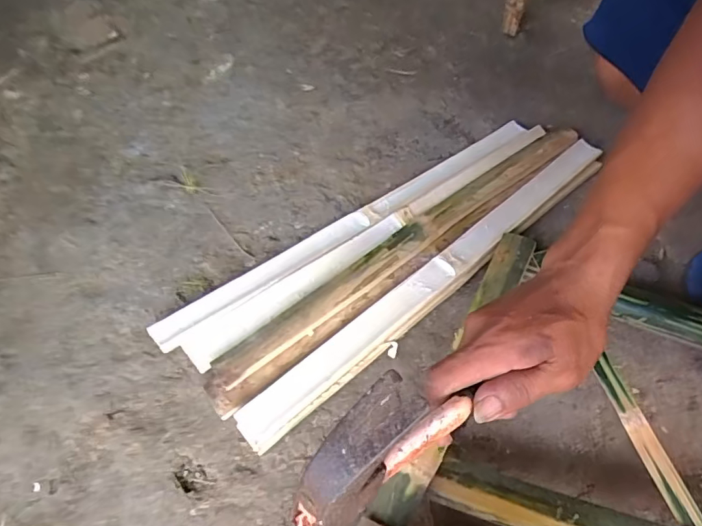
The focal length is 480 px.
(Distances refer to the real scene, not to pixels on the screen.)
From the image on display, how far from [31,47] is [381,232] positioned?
975 mm

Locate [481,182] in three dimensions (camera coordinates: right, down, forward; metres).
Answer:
(0.189, -0.114, 0.676)

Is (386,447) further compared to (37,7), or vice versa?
(37,7)

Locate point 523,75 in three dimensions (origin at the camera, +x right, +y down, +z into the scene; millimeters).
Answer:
(333, -358, 904)

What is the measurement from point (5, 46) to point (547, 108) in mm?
1158

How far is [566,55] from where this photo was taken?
3.053 feet

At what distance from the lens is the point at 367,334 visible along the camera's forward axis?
21.51 inches

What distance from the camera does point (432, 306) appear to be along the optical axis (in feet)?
1.918

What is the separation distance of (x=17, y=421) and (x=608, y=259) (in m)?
0.659

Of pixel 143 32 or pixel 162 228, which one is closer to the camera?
pixel 162 228

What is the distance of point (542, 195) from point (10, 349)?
2.401 feet

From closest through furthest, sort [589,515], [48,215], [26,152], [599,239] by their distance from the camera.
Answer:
[599,239], [589,515], [48,215], [26,152]

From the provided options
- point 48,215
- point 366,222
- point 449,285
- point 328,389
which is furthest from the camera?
point 48,215

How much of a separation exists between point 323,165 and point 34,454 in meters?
0.532

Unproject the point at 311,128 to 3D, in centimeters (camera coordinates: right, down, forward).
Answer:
(-6.3, -23.3, 87.5)

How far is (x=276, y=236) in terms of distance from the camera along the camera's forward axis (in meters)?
0.705

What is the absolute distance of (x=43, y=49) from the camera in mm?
1153

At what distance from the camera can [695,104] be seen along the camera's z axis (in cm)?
29.5

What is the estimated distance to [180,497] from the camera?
1.679 feet

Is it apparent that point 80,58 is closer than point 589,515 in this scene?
No

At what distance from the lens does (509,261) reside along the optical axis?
0.567 m

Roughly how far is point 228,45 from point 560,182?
755 mm

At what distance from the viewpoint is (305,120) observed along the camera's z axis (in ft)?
2.921
